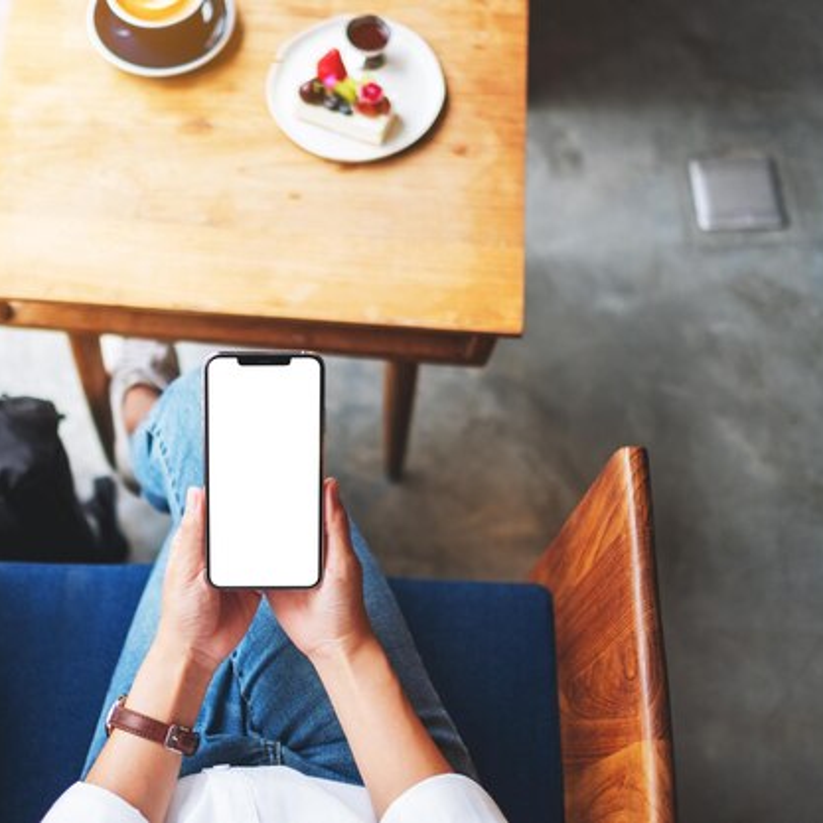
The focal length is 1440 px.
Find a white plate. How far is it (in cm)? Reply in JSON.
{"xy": [393, 77], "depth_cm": 133.3}
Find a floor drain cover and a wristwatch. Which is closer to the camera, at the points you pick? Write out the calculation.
Floor drain cover: pixel (737, 194), depth ≈ 177.3 cm
Wristwatch: pixel (150, 729), depth ≈ 106.7 cm
Compare the depths: 106.7 < 177.3
Closer: wristwatch
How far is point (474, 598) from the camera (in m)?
1.215
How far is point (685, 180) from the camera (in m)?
1.784
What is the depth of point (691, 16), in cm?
188.6
